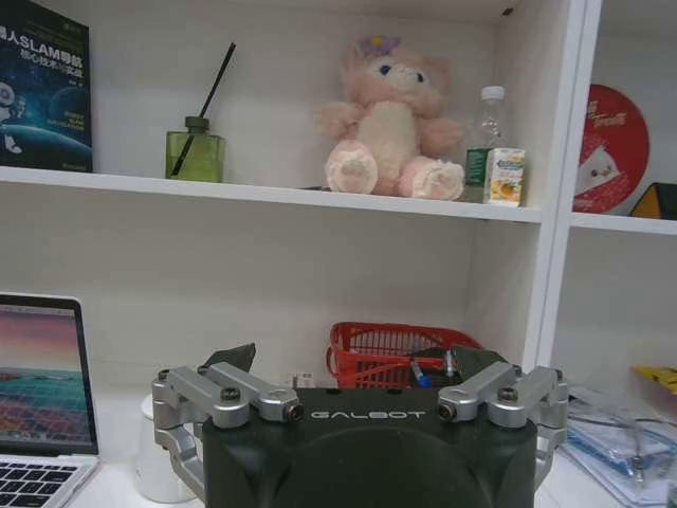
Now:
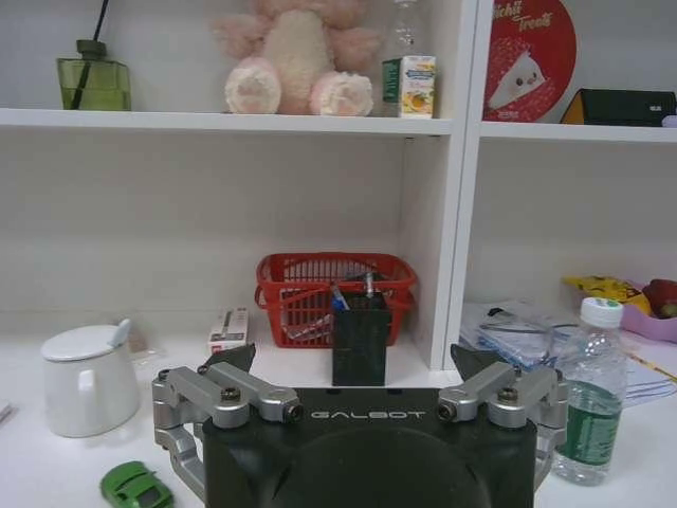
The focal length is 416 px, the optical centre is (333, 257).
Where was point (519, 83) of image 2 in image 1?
[594, 174]
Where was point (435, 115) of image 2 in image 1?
[522, 203]
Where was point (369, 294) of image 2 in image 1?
[449, 373]
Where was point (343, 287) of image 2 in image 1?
[422, 363]
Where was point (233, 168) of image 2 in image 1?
[309, 237]
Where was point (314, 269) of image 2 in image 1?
[381, 340]
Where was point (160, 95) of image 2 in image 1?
[250, 166]
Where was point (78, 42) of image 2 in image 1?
[187, 118]
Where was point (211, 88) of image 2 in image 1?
[297, 162]
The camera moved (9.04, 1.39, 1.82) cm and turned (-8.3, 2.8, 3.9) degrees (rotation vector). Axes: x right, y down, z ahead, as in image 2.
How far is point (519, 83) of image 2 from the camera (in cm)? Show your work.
Match in image 1: (594, 174)
Lens distortion: small
Without the rotation = (594, 174) rotated by (8.3, -2.8, -3.9) degrees = (569, 95)
Disparity in x = 569 − 519 = 50 px
Pixels from centre = 569 − 333 = 236 px
Depth = (focal length × move right − pixels from centre × move ahead) ÷ disparity = (416 × 9.04 − 236 × 1.82) ÷ 50 = (3760.64 − 429.52) ÷ 50 = 3331.12 ÷ 50 = 66.6 cm
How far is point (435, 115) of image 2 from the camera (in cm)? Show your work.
Match in image 1: (522, 203)
Lens distortion: small
Without the rotation = (522, 203) rotated by (8.3, -2.8, -3.9) degrees = (497, 130)
Disparity in x = 497 − 435 = 62 px
Pixels from centre = 497 − 333 = 164 px
Depth = (focal length × move right − pixels from centre × move ahead) ÷ disparity = (416 × 9.04 − 164 × 1.82) ÷ 62 = (3760.64 − 298.48) ÷ 62 = 3462.16 ÷ 62 = 55.8 cm
